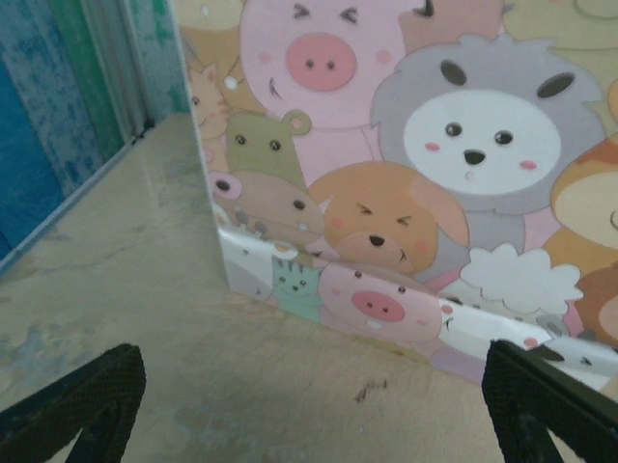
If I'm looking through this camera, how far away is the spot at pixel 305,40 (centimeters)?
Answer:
approximately 13.2 centimeters
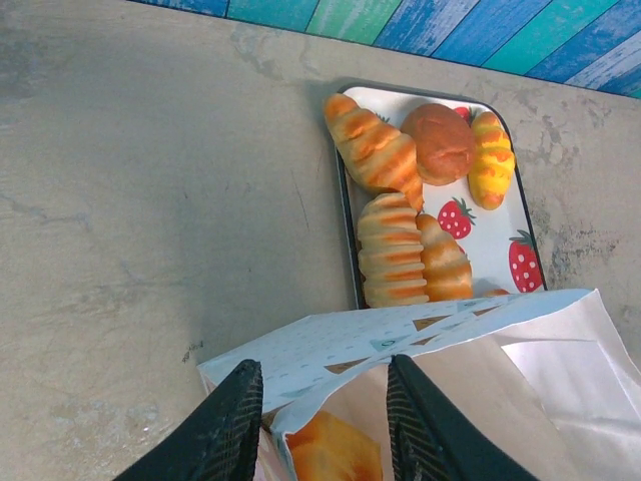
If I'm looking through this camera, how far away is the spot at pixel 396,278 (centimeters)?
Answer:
approximately 36.2 centimeters
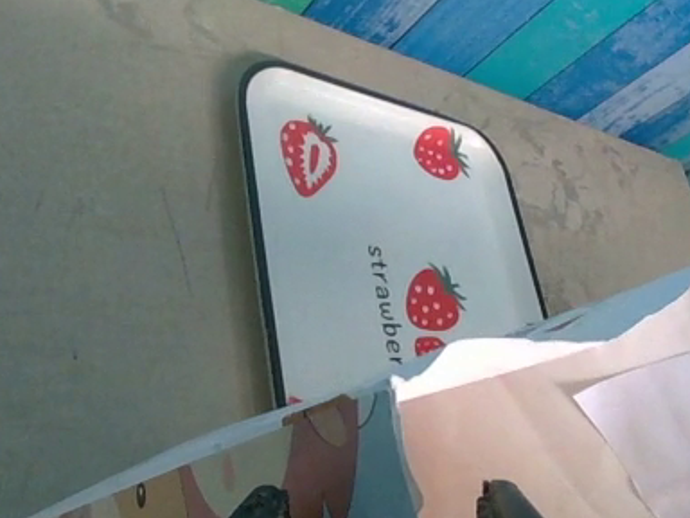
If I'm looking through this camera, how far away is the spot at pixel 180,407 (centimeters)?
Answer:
approximately 35.7 centimeters
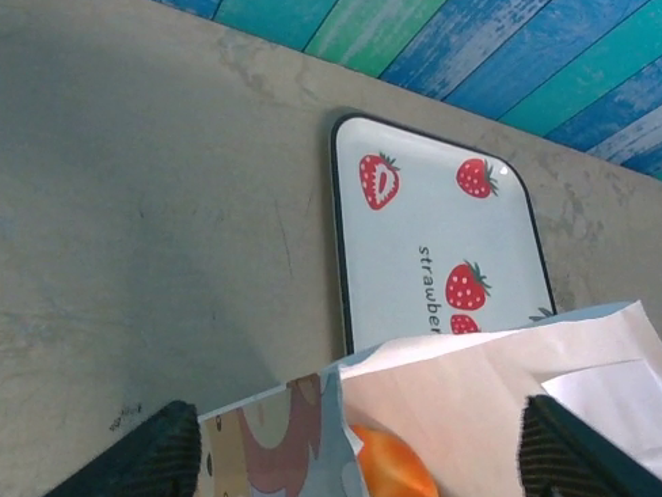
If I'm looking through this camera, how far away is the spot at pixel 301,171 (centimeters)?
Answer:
approximately 46.3 centimeters
